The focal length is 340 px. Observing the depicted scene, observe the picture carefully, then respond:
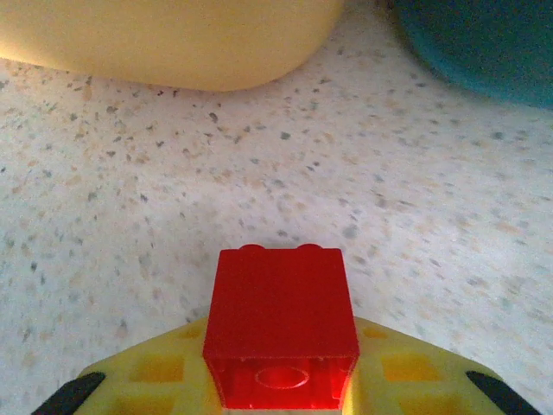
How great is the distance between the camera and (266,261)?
82 mm

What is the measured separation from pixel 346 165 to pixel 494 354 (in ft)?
0.248

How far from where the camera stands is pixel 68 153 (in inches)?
4.49

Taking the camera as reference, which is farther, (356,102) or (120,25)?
(356,102)

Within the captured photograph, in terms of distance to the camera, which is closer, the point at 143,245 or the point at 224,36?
the point at 224,36

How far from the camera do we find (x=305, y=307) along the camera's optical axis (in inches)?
2.92

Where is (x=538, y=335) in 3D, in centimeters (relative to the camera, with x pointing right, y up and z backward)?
(8.3, -4.0, -10.6)

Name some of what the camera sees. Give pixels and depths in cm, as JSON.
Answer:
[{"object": "speckled tabletop", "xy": [130, 173], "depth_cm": 11.3}]

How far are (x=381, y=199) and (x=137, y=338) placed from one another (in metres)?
0.090

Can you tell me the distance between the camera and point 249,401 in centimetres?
7.9

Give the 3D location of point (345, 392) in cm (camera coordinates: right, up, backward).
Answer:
(1.3, -3.4, -6.4)

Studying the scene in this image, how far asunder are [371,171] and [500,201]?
0.045 meters

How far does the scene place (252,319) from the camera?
0.240 ft

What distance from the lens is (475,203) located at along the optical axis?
11.3 cm

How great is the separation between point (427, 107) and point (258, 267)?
8.4cm

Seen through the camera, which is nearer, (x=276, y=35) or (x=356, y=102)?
(x=276, y=35)

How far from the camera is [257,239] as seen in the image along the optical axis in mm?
110

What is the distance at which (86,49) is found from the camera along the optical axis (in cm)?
8.6
